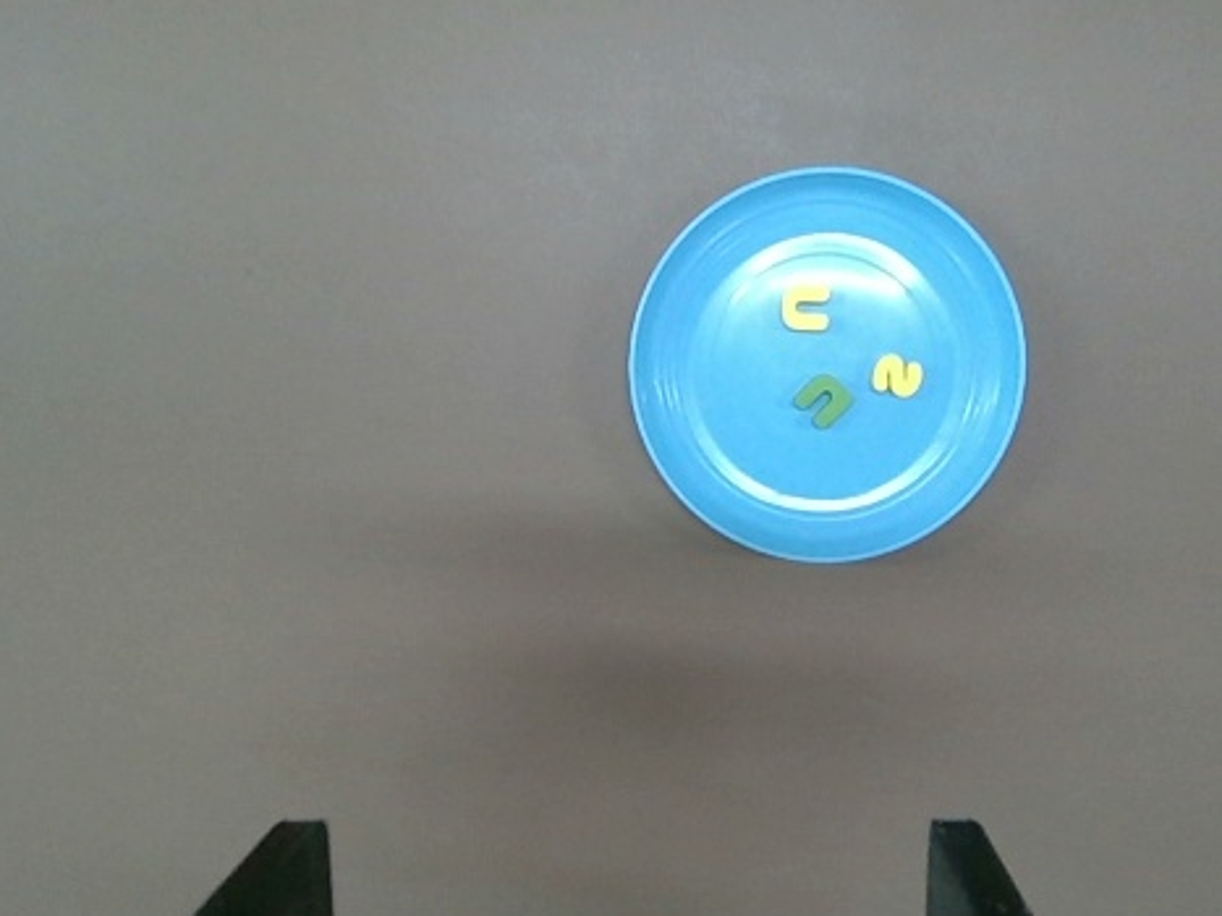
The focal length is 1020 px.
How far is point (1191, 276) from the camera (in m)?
0.519
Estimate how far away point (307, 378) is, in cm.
54.4
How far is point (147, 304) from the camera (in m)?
0.541
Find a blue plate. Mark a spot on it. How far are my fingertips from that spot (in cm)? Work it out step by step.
Where the fingertips would meet: at (632, 842), depth ≈ 16.4 cm
Blue plate: at (830, 336), depth ≈ 52.3 cm
Ahead = object depth − fingertip depth = 52.3 − 16.4 = 35.9 cm
Right of the fingertips ≈ 8.0 cm
Down from the fingertips ≈ -12.5 cm
Straight-line distance = √(ahead² + right² + down²) = √(35.9² + 8.0² + (-12.5)²) = 38.8 cm
